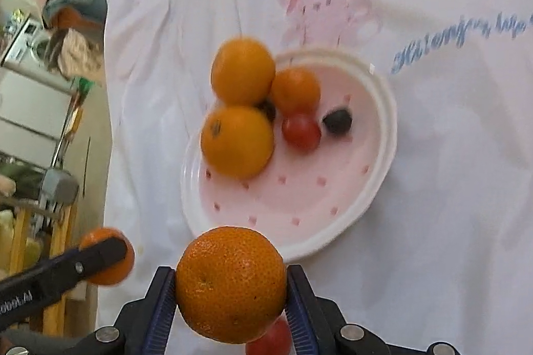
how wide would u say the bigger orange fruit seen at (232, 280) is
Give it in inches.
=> About 1.5 in
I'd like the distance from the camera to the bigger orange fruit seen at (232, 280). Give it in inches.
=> About 4.0 in
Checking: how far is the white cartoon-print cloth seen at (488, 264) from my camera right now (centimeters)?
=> About 12.8 cm
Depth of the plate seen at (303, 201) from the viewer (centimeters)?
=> About 23.8 cm
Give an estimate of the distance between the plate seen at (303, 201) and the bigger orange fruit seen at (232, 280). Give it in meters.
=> About 0.150 m
